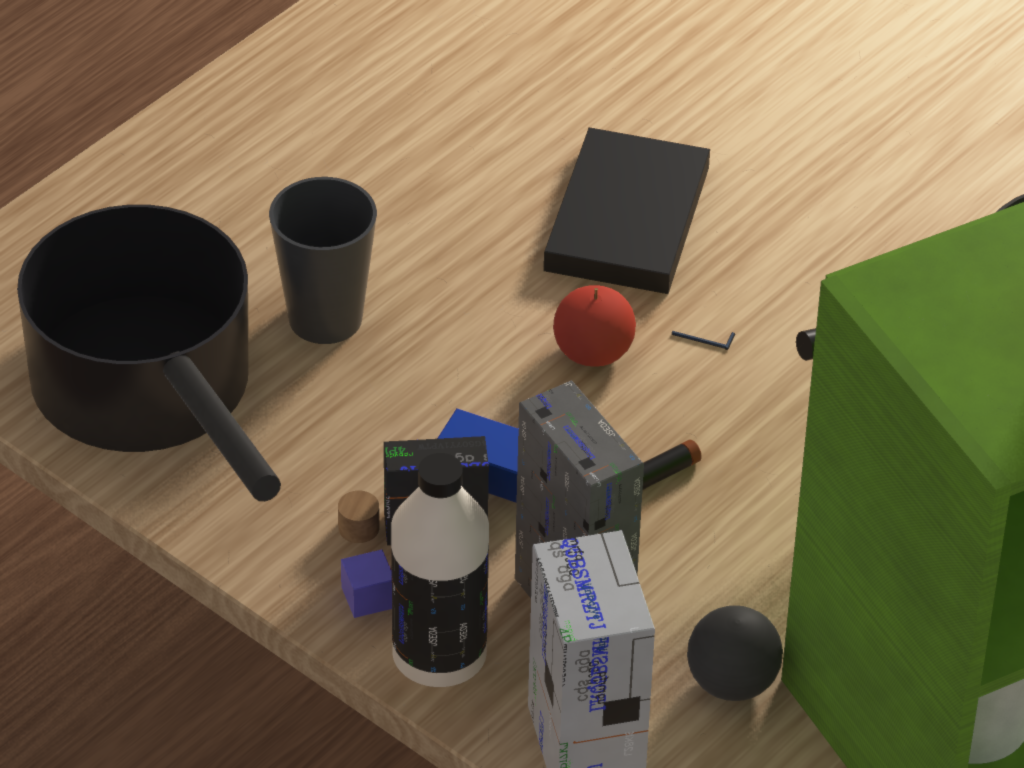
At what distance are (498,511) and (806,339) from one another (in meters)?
0.258

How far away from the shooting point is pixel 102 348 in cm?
300.6

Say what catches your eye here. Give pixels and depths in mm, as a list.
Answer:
- hex key [706,341]: 3024 mm
- pot [141,334]: 3017 mm

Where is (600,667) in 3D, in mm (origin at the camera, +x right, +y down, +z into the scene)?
(58, 187, 2615)

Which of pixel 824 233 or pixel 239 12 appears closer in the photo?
pixel 824 233

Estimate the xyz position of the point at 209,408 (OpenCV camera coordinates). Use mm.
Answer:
(-215, 17, 2819)

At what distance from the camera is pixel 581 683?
2622 mm

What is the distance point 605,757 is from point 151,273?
0.590 metres

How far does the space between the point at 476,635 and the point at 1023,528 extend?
1.299ft

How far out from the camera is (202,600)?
9.406 ft

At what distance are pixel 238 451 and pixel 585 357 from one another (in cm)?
32.6

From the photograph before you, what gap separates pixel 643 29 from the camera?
328.5cm

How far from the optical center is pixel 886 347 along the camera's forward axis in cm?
247.3

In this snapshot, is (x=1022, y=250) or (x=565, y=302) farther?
(x=565, y=302)

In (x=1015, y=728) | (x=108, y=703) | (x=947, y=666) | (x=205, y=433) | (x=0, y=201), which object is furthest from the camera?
(x=0, y=201)

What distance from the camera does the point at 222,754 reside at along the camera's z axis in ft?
12.226

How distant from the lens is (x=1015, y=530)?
2623 millimetres

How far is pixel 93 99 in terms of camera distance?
4375mm
